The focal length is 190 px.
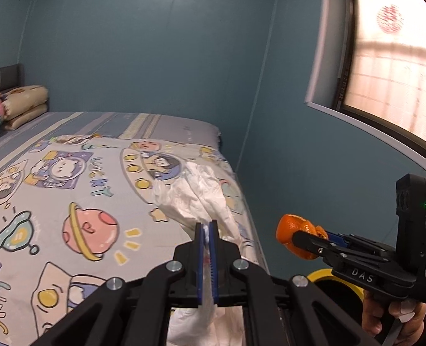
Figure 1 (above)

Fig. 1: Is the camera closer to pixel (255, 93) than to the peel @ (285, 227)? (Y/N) N.
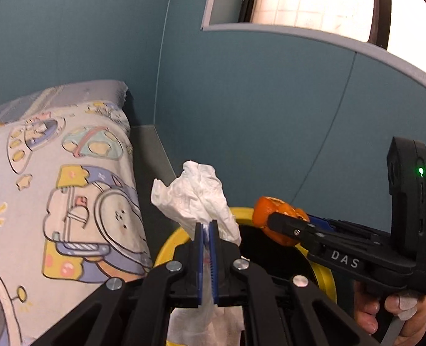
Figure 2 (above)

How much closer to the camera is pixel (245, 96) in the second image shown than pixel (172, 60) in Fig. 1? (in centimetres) 87.8
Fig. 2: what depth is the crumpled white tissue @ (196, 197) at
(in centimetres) 12.9
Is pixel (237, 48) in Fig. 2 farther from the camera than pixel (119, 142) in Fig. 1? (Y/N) N.
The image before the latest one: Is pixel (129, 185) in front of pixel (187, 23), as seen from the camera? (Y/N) Y.
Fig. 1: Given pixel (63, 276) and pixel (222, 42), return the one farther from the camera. pixel (222, 42)
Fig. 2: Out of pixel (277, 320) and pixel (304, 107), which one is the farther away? pixel (304, 107)
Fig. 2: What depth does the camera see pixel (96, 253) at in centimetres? 21.7
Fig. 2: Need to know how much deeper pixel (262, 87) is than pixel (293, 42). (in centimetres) 12.3
